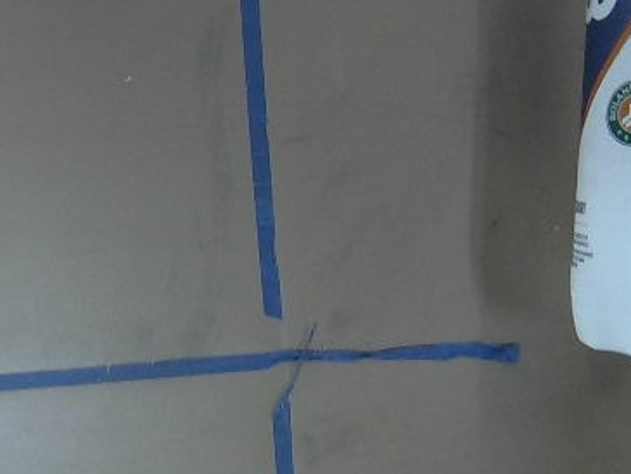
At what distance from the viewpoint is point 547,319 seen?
0.461 meters

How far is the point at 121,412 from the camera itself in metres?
0.444

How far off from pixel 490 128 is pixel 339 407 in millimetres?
175

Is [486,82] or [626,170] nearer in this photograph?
[626,170]

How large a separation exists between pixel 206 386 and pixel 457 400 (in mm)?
143

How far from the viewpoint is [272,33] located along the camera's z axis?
0.430m

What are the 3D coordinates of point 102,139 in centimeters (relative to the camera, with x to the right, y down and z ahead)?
(-11.4, -5.2, 42.7)

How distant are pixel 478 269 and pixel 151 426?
0.204 metres

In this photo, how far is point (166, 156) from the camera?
431 millimetres

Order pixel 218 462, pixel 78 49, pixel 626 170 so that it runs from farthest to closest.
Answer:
pixel 218 462
pixel 78 49
pixel 626 170

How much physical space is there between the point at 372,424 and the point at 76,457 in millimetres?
171

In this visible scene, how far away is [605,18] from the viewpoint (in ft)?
1.315

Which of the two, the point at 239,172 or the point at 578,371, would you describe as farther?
the point at 578,371

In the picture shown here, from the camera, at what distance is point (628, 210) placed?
1.294 feet

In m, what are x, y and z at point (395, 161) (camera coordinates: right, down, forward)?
(0.043, -0.040, 0.443)

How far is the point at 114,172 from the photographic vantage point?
1.410 feet

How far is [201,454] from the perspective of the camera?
0.451m

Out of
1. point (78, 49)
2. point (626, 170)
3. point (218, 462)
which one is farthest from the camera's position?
point (218, 462)

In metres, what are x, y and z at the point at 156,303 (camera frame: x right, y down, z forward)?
(-0.088, 0.037, 0.439)

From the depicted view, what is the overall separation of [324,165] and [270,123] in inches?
1.44

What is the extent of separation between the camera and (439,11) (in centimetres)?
43.7

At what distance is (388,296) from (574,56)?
162mm
